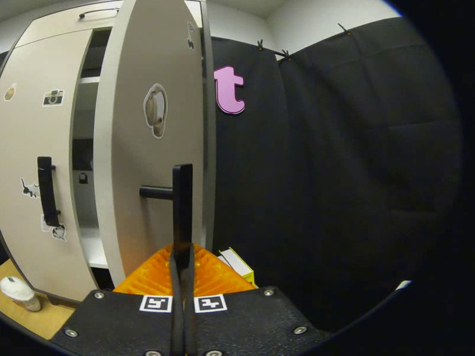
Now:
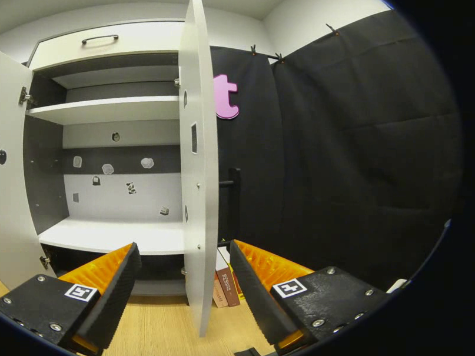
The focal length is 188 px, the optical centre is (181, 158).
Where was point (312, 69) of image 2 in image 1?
[321, 68]
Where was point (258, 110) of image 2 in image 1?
[264, 106]
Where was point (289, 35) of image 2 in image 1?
[296, 33]
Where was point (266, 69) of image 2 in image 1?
[273, 65]
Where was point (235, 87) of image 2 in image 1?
[242, 81]
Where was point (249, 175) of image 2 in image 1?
[253, 176]
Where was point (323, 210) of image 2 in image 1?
[330, 215]
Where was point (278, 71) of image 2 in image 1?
[285, 68]
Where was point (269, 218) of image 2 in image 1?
[271, 221]
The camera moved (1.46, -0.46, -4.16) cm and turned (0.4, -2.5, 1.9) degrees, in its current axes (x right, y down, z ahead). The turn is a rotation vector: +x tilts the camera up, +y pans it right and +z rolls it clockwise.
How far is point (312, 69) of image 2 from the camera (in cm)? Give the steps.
Match in image 1: (321, 68)
Lens distortion: too large to triangulate
Depth by eye ≈ 31.7 cm
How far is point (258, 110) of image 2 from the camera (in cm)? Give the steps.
Match in image 1: (264, 106)
Lens distortion: too large to triangulate
Depth by eye ≈ 42.1 cm
